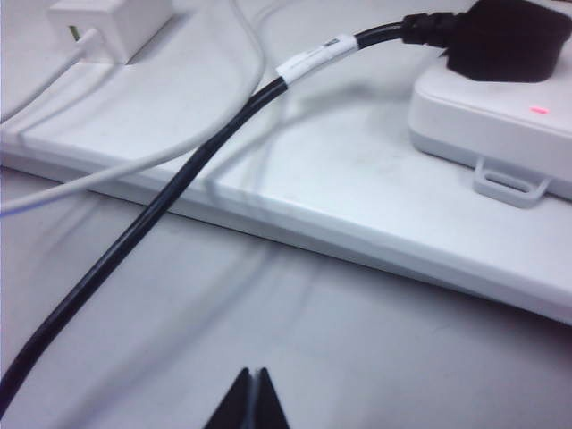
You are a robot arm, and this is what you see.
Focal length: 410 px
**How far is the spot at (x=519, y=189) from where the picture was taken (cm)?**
14.9

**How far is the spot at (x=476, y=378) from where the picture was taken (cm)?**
15.4

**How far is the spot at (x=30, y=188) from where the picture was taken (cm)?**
23.3

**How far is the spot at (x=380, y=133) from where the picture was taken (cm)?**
18.0

